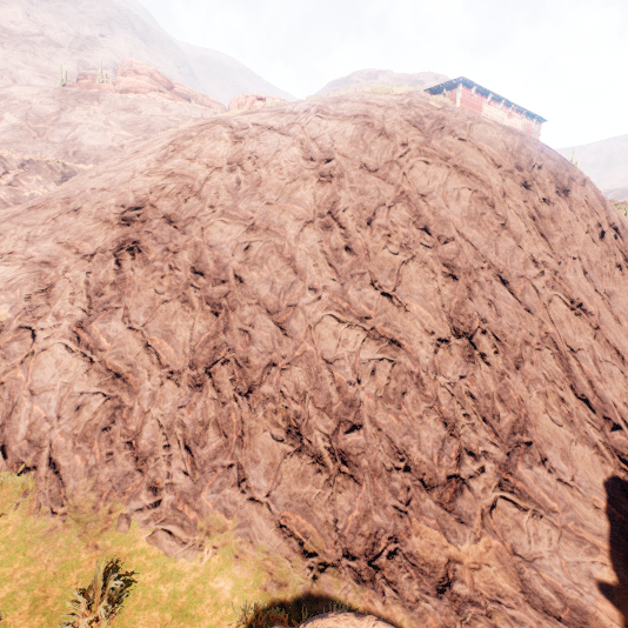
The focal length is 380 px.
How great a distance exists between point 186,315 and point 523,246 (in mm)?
6529

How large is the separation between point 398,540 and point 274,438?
194 cm

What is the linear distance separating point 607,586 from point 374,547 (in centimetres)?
262

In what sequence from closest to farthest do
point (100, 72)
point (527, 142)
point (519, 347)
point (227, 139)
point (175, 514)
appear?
point (175, 514)
point (519, 347)
point (527, 142)
point (227, 139)
point (100, 72)

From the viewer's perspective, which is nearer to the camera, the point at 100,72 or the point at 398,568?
the point at 398,568

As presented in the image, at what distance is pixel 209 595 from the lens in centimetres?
390

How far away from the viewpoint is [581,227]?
25.5 ft

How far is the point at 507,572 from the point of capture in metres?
4.43

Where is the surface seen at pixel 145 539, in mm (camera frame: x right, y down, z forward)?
(-1915, 2534, 4369)

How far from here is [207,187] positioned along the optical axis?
870 centimetres

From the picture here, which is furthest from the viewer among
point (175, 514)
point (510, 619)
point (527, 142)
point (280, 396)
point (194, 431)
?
point (527, 142)

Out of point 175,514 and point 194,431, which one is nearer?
point 175,514

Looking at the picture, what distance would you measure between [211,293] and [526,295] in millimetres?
5715

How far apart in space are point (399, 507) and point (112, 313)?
5320 mm

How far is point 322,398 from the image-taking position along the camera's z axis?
563cm

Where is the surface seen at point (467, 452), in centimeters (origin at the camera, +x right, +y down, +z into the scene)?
(215, 192, 541)

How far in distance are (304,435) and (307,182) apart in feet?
18.4

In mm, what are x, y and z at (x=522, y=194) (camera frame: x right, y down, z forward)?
(4404, -2545, 7890)

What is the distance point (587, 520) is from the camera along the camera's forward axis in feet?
16.9

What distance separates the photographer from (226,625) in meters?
3.65

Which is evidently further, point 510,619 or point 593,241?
point 593,241

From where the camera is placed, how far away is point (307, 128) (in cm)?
955

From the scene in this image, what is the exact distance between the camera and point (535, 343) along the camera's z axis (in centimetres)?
650
